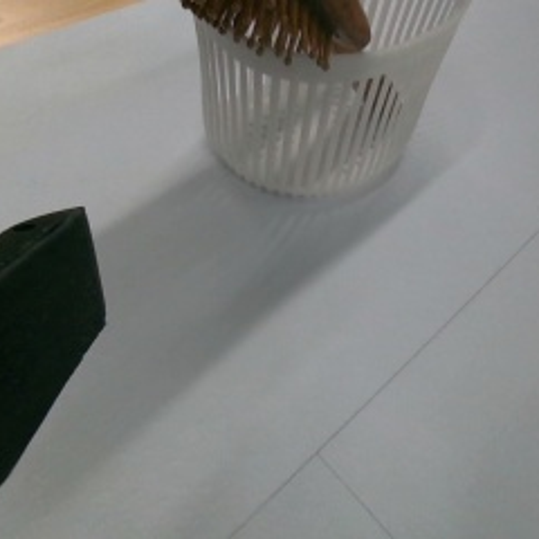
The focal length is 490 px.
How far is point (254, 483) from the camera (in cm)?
18.8
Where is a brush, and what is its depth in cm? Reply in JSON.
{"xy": [313, 28], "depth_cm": 17.2}
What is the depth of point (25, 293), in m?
0.07
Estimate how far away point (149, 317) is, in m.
0.22
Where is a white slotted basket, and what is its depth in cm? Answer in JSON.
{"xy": [311, 129], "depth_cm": 22.0}
